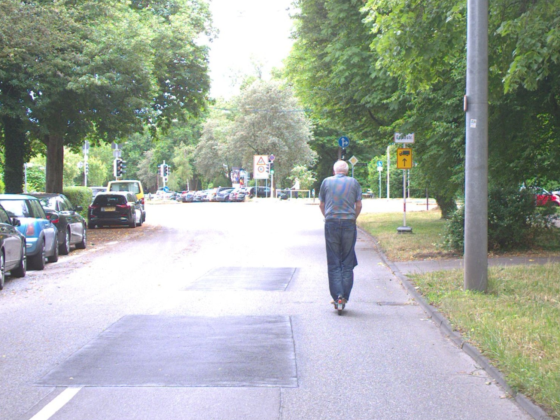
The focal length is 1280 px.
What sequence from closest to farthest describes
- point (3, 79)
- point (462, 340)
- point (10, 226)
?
point (462, 340)
point (10, 226)
point (3, 79)

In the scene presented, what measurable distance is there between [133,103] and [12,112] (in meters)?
4.50

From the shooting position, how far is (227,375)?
1045 cm

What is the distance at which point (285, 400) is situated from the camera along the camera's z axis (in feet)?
31.2

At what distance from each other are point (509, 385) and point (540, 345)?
138 cm

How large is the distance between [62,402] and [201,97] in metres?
40.9

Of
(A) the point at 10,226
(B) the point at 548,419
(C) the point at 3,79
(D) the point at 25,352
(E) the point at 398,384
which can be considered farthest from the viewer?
(C) the point at 3,79

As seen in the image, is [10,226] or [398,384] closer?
[398,384]

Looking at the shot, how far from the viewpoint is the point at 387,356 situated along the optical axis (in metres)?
11.9

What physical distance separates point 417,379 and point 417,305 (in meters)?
7.15

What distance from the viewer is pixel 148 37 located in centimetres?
3732

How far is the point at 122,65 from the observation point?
3820 cm

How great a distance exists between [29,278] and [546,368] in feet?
44.4

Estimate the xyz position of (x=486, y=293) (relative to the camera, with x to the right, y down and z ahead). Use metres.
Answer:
(2.64, 1.06, 16.40)

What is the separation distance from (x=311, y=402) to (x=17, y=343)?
4.52 meters

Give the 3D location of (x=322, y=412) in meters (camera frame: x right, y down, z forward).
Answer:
(0.30, 1.40, 8.90)

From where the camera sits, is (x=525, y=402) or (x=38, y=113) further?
(x=38, y=113)

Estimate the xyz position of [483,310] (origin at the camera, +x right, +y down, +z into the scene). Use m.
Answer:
(2.30, 1.12, 14.45)

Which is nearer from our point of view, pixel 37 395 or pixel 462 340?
pixel 37 395

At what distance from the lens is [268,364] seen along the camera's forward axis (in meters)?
11.1

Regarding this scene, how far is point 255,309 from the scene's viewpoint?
1644 centimetres

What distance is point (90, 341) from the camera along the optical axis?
1293 cm

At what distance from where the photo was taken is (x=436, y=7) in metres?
23.0
